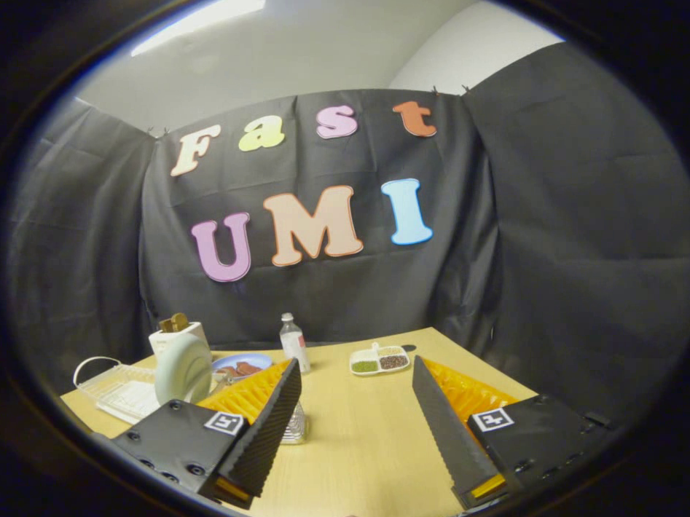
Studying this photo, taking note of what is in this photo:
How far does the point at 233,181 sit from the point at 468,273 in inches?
43.60

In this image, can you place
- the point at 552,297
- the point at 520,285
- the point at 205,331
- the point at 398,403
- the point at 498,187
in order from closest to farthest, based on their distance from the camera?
the point at 398,403 → the point at 552,297 → the point at 520,285 → the point at 498,187 → the point at 205,331

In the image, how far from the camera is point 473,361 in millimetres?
477

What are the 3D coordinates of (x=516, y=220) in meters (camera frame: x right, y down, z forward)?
(0.658, -0.181, 0.744)

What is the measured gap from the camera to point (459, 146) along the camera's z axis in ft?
2.926

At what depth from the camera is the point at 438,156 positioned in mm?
927

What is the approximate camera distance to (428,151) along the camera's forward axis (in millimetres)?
936

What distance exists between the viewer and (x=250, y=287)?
949mm

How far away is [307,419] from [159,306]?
40.81 inches

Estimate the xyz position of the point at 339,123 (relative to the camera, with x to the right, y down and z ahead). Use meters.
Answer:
(-0.042, -0.750, 0.981)

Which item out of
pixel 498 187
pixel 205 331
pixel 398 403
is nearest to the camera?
pixel 398 403

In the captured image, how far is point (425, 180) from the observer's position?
91.8cm

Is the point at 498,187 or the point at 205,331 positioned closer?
the point at 498,187

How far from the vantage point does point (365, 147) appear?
95.4cm

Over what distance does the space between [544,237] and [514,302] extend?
12.74 inches

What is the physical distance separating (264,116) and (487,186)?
116.0 centimetres

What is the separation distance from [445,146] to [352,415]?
1.180 meters

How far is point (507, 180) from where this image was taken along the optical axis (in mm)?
762

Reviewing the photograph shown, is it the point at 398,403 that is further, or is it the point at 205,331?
the point at 205,331

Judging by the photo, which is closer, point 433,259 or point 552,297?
point 552,297

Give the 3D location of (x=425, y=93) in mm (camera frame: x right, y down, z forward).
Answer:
(419, -1077, 969)

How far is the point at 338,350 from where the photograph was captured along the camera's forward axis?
73.4 cm

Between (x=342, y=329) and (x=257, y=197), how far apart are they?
72.7 centimetres
